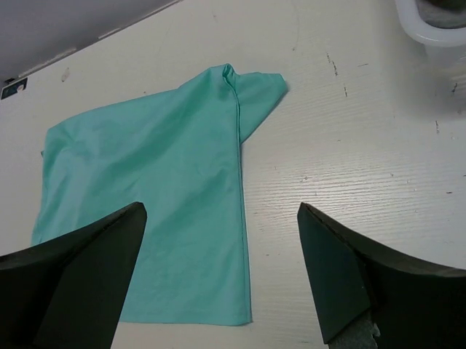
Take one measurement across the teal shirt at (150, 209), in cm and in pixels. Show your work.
True span ≈ 35.2 cm
Opposite edges: (134, 321), (169, 91)
Span in the image = √((169 - 134)² + (321 - 91)²) = 233 px
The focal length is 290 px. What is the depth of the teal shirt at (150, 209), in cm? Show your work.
Distance from the camera = focal length · true span / span in the image = 290 · 35.2 / 233 = 43.8 cm
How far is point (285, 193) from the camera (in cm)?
34.4
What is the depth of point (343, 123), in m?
0.332
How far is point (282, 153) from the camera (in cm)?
35.8
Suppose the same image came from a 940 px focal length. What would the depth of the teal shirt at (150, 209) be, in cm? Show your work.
Distance from the camera = focal length · true span / span in the image = 940 · 35.2 / 233 = 142.0 cm
